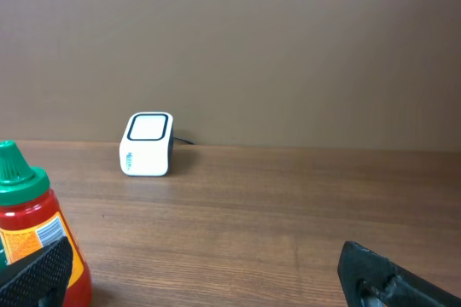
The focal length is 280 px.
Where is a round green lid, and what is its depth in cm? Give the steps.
Pixel: (19, 186)
Opposite edges: (19, 150), (19, 204)
Size in pixels = 204 - 150 = 54 px
Actual size ≈ 4.2 cm
Distance = focal length · actual size / size in pixels = 280 · 4.2 / 54 = 21.8 cm
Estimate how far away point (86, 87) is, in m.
0.62
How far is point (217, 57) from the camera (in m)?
0.56
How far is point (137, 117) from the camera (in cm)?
56.4
